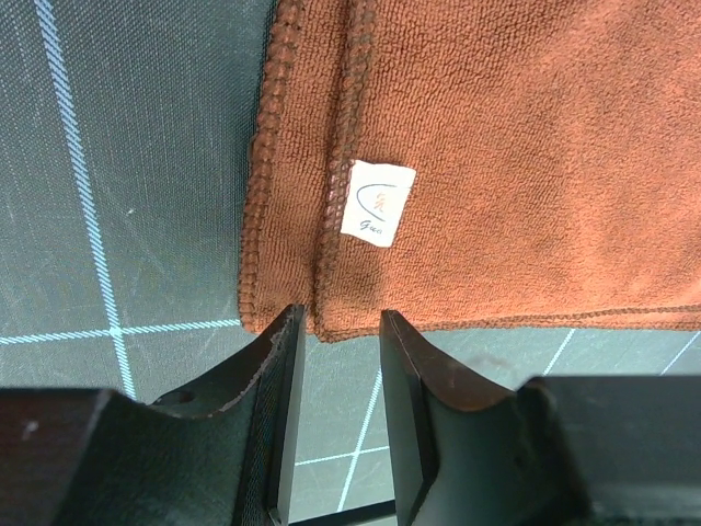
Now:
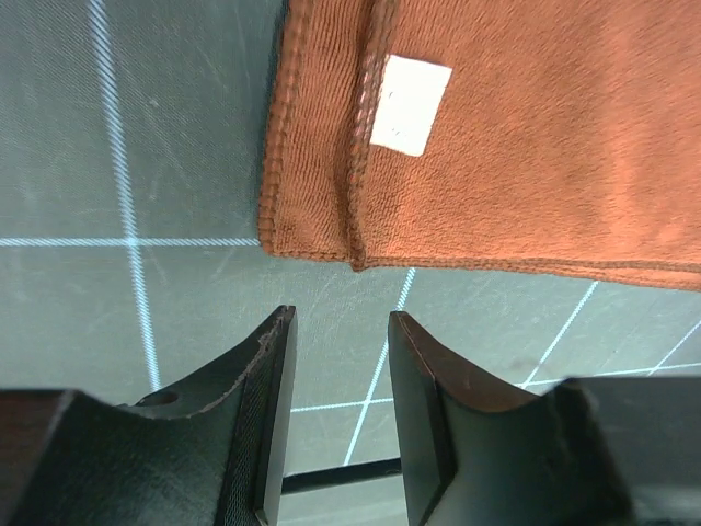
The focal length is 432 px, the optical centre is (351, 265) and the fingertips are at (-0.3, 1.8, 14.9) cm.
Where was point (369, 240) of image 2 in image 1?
[348, 315]
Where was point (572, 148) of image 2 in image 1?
[537, 221]
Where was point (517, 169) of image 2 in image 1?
[487, 242]
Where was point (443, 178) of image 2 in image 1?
[415, 256]
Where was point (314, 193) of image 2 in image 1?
[291, 279]
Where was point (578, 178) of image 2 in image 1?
[546, 246]
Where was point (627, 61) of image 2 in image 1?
[581, 146]
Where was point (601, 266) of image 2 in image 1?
[577, 317]
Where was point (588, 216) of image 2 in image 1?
[559, 277]
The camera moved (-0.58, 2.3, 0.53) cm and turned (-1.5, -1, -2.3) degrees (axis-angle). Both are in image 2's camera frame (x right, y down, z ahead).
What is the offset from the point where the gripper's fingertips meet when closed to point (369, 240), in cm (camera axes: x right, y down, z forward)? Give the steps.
In image 1: (348, 315)
Lens distortion: small
With the camera's turn undone = (348, 315) rotated by (1.5, 1, 2.3) degrees = (354, 304)
Parallax in y = 304 - 240 = 64 px
Pixels from centre = 304 - 265 = 39 px
Depth = (focal length * move down - pixels from centre * move ahead) / parallax = (432 * 2.3 - 39 * 0.53) / 64 = (993.6 - 20.67) / 64 = 972.93 / 64 = 15.2 cm
Right of the camera = (x - centre x) * depth / focal length = (369 - 351) * 15.2 / 432 = 0.6 cm
Down from the camera = (y - centre y) * depth / focal length = (240 - 265) * 15.2 / 432 = -0.9 cm
Offset = (right, down, depth) - fingertips = (0.6, -0.9, 15.2) - (-0.3, 1.8, 14.9) = (0.9, -2.7, 0.3) cm
Is that point where the fingertips would close? no
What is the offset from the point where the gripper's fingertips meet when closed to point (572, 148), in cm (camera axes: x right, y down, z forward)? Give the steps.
In image 1: (537, 221)
Lens distortion: small
With the camera's turn undone = (537, 221) rotated by (1.5, 1, 2.3) degrees = (548, 217)
Parallax in y = 217 - 148 = 69 px
Pixels from centre = 217 - 265 = -48 px
Depth = (focal length * move down - pixels from centre * move ahead) / parallax = (432 * 2.3 - (-48) * 0.53) / 69 = (993.6 - (-25.44)) / 69 = 1019.04 / 69 = 14.8 cm
Right of the camera: about 7.7 cm
Down from the camera: about -4.1 cm
Offset = (right, down, depth) - fingertips = (7.7, -4.1, 14.8) - (-0.3, 1.8, 14.9) = (8.0, -5.9, -0.1) cm
Is that point where the fingertips would close? no
